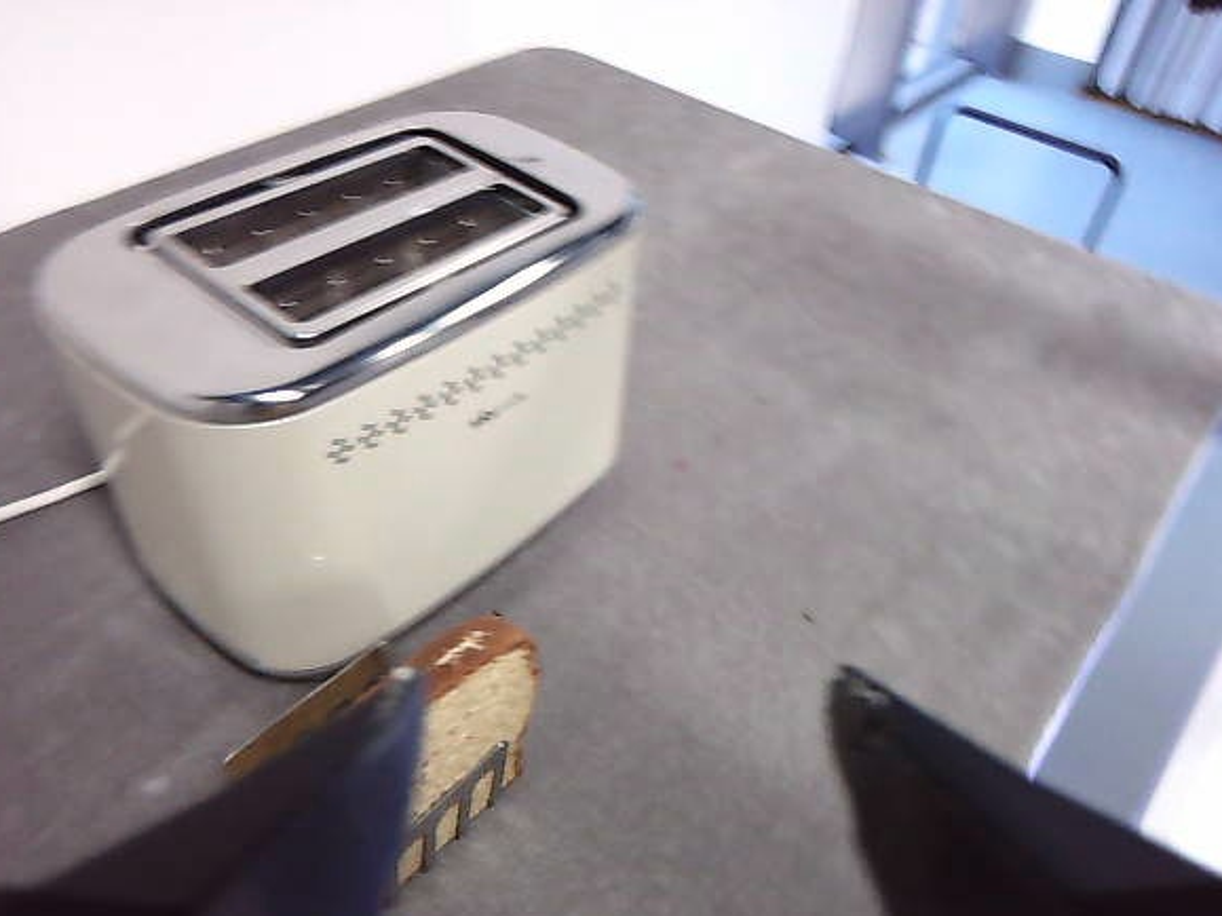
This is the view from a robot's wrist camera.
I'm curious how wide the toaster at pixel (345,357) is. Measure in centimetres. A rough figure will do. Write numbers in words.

twenty-five centimetres

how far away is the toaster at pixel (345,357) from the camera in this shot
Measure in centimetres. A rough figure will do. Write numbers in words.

thirty-five centimetres

